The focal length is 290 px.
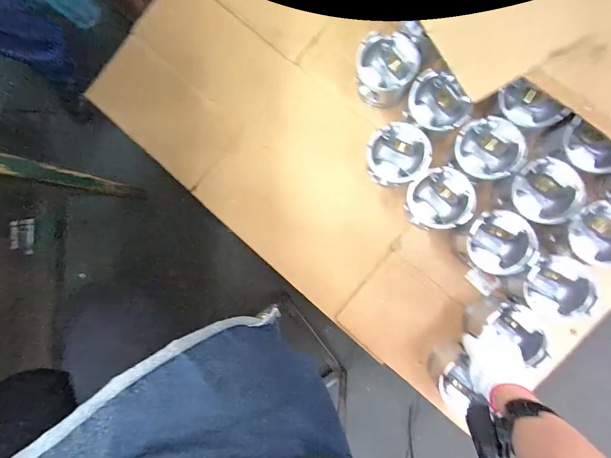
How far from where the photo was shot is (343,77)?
670 millimetres

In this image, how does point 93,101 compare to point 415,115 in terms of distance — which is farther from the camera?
point 93,101

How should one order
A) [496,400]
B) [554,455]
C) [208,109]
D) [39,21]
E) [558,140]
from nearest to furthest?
[554,455] < [496,400] < [558,140] < [208,109] < [39,21]

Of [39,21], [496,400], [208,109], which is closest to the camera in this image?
[496,400]

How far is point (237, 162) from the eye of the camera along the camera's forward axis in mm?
691

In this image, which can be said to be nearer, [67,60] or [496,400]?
[496,400]

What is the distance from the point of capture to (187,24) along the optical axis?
2.244 feet

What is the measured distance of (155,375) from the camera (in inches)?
12.94

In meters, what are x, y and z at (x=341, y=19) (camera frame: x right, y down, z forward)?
(0.077, -0.449, 0.631)

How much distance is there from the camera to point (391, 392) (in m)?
0.751

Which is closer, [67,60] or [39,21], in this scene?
[39,21]

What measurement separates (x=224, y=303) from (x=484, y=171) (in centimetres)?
68.6

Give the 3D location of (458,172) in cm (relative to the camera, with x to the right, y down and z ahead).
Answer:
(27.4, -10.0, 52.7)

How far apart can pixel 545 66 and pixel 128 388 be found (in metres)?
0.768

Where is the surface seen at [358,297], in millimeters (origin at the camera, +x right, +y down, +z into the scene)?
(116, 150, 644)

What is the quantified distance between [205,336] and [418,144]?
480mm

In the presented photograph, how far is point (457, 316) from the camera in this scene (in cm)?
59.1

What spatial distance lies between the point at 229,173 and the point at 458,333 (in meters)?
0.604

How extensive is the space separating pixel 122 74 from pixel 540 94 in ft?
2.899

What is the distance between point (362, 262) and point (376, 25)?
50.2 centimetres

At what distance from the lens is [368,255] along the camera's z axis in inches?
25.66

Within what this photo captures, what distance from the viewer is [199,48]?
69.0cm

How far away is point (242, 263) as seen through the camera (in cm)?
82.7
